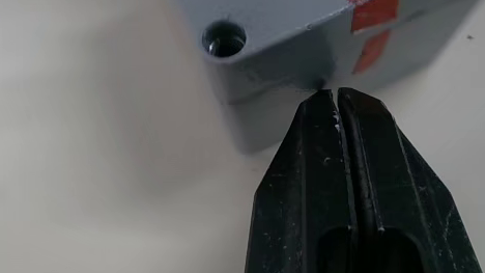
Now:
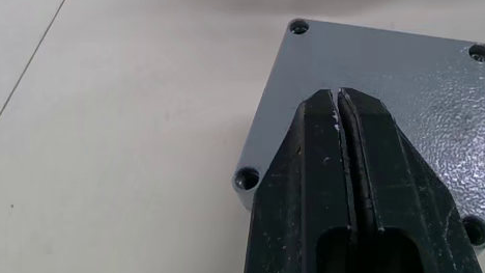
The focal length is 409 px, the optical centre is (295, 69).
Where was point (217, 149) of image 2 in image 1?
[116, 6]
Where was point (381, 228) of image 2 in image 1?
on the gripper
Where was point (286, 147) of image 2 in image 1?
on the gripper
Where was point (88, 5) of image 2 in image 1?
out of view
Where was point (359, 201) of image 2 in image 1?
on the gripper
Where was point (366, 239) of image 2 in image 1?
on the gripper
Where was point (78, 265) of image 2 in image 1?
out of view
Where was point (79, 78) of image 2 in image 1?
out of view
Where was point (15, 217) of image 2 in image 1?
out of view
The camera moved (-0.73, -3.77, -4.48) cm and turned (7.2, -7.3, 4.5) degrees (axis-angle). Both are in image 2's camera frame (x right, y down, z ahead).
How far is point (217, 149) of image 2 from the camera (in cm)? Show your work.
Same point in image 1: (116, 6)
Lens distortion: small
Without the rotation = (116, 6) rotated by (-7.2, 7.3, -4.5) degrees = (174, 71)
Shift in y = 71 − 149 = -78 px
Pixels from centre = 71 − 69 = 2 px
Depth = (focal length × move down − pixels from centre × move ahead) ÷ shift = (409 × (-3.77) − 2 × (-4.48)) ÷ (-78) = (-1541.93 − (-8.96)) ÷ (-78) = -1532.97 ÷ (-78) = 19.7 cm
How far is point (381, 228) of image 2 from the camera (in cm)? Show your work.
Same point in image 1: it moves with the camera, so can't triangulate
Estimated depth ≈ 5.6 cm
